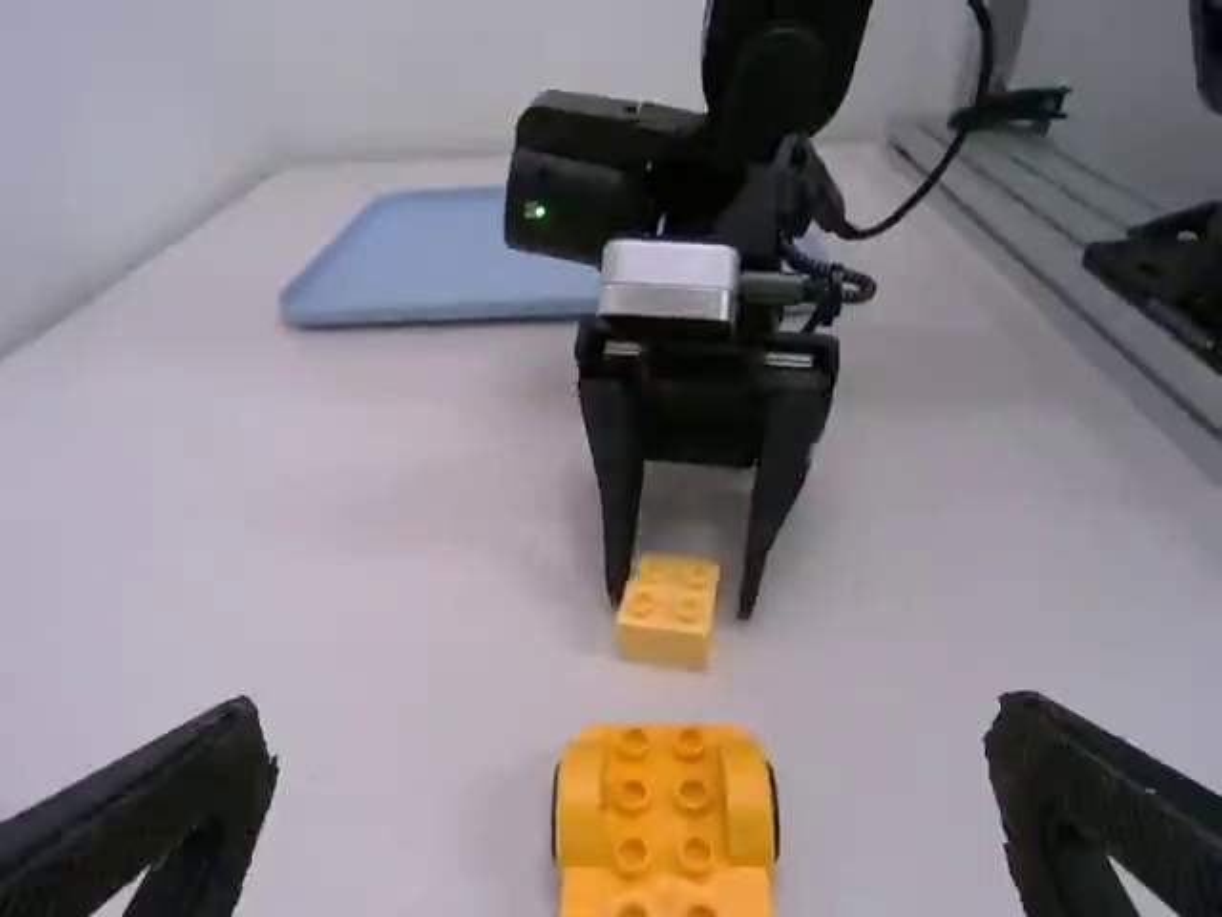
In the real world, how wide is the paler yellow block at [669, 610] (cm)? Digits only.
3.2
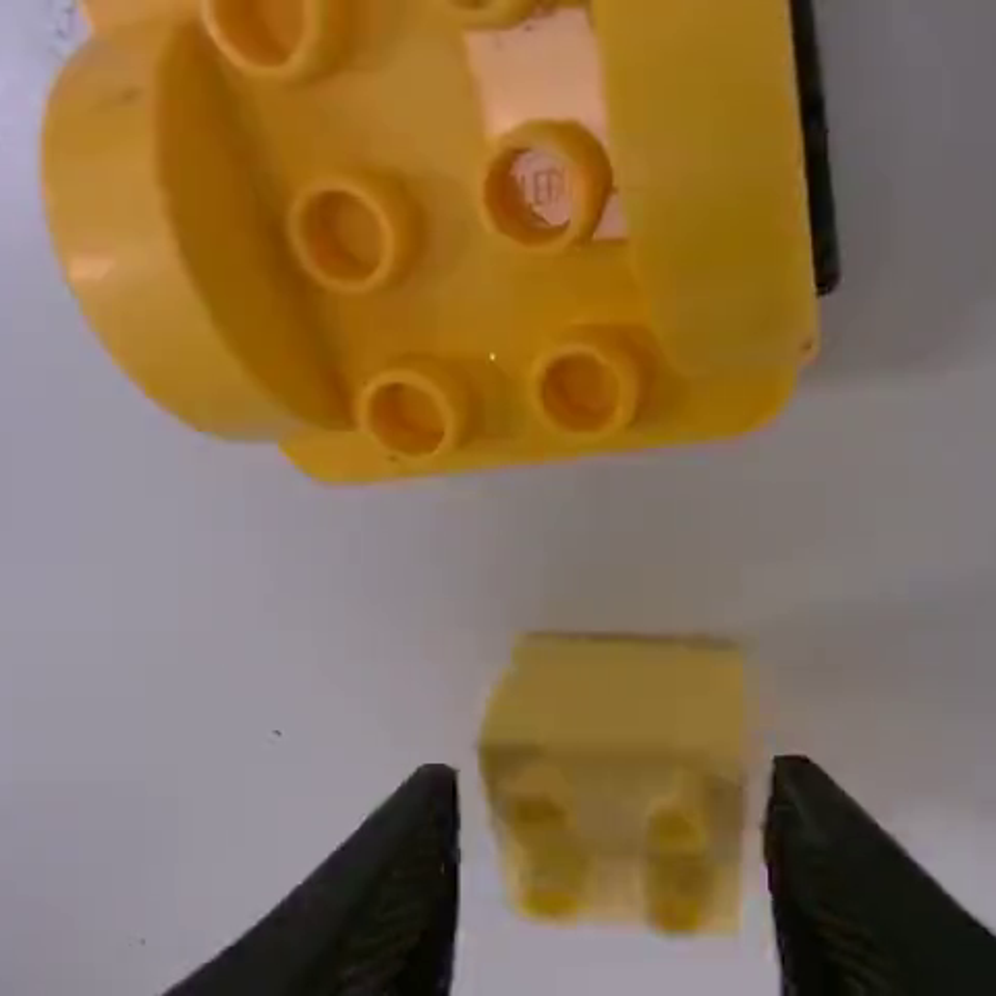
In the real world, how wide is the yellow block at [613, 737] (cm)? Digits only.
3.0
